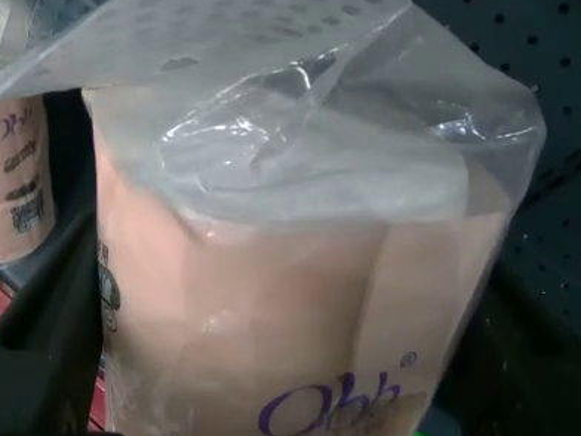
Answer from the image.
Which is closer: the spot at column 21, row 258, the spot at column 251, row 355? the spot at column 251, row 355
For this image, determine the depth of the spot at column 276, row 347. 3.0 in
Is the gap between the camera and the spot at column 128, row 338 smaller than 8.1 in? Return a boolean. true
